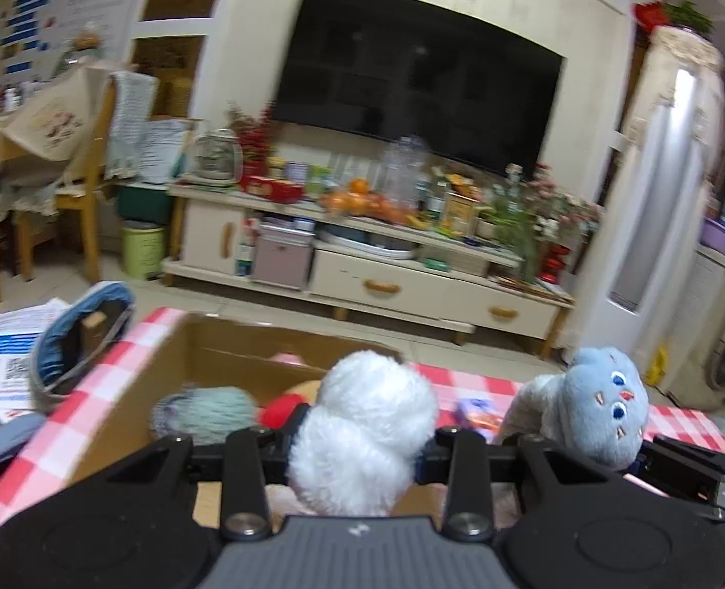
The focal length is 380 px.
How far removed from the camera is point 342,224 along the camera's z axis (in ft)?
4.235

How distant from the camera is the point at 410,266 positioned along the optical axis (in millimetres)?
1363

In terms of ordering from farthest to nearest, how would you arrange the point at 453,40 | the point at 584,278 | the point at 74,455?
the point at 584,278 > the point at 453,40 > the point at 74,455

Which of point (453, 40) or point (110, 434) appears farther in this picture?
point (453, 40)

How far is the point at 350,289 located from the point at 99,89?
3.856 feet

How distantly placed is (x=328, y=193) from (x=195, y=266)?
0.565 metres

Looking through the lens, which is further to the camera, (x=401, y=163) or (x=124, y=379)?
(x=401, y=163)

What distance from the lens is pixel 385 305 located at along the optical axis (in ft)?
4.608

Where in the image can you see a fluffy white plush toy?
[365, 424]

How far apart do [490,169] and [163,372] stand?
58.84 inches

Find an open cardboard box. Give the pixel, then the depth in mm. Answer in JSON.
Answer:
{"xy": [156, 368], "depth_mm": 253}

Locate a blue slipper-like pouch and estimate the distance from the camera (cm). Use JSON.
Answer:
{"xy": [83, 341], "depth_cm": 41.4}

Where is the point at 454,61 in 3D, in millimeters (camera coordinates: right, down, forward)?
(366, -939, 1283)

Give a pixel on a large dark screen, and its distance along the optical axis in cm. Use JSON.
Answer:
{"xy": [422, 79], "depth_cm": 131.3}

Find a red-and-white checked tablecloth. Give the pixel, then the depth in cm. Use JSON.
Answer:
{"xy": [105, 368], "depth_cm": 34.0}

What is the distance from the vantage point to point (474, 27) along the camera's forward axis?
122.1cm

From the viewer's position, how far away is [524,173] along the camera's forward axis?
1463 millimetres

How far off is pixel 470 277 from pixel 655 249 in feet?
2.696

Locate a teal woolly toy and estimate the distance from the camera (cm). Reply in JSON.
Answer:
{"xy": [207, 412], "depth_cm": 24.9}

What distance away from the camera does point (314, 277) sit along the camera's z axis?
4.420 feet

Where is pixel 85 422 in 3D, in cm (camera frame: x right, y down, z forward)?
(-25.6, 11.3, 26.6)

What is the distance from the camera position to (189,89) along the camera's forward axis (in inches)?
52.02

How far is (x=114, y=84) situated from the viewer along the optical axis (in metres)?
0.920
